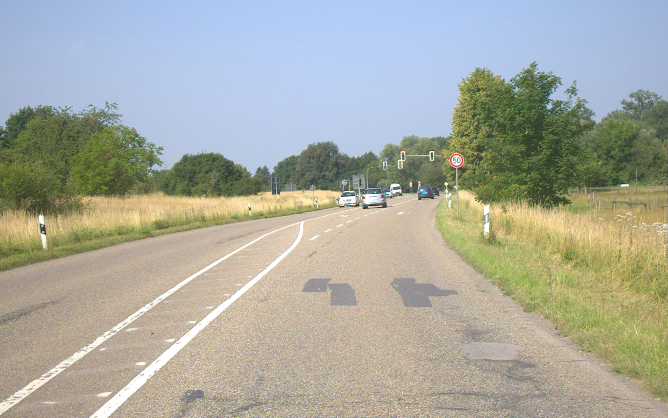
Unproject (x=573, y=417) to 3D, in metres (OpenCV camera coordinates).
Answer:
(1.66, 1.45, 8.18)

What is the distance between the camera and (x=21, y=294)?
1752 cm

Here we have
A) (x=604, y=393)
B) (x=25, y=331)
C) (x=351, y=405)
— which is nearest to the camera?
(x=351, y=405)

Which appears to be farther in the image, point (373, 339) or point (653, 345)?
point (373, 339)

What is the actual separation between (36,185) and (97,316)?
205 feet

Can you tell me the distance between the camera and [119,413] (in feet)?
26.7

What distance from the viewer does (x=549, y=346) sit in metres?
11.8

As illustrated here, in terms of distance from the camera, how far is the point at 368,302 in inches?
628

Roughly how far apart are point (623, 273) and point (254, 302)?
716 cm

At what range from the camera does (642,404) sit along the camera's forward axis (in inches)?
340

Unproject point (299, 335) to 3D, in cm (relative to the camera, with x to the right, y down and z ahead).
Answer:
(-34, 134, 1238)

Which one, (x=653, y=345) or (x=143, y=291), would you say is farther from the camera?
(x=143, y=291)

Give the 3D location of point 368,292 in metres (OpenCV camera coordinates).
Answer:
(0.54, 1.28, 17.41)

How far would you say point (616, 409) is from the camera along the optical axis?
8441mm

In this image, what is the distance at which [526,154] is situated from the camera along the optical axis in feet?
156

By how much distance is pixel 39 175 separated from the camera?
7564cm

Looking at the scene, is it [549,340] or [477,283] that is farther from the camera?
[477,283]

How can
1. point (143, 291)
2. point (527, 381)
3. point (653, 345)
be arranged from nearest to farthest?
point (527, 381), point (653, 345), point (143, 291)

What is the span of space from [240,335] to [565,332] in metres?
3.49

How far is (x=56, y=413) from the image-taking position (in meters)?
8.11

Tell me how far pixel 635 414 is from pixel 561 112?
4161 centimetres

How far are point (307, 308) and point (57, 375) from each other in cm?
573

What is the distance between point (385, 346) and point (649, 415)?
383 cm
